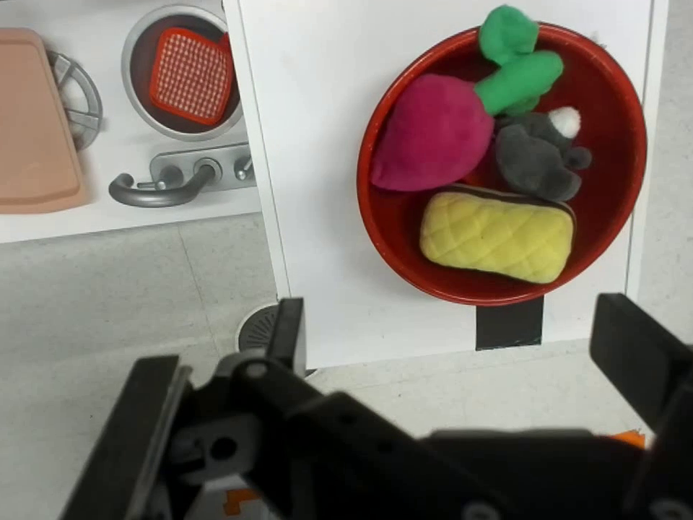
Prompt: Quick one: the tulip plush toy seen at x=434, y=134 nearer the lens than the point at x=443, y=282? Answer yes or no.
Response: Yes.

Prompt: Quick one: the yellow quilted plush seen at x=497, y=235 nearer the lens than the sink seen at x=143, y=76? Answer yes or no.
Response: Yes.

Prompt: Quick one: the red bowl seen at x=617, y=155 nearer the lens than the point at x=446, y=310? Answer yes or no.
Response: Yes.

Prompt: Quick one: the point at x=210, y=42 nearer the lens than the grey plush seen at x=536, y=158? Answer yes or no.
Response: No.

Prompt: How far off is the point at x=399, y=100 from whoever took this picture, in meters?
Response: About 0.280 meters.

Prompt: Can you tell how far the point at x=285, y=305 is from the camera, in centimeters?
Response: About 14.8 centimeters.

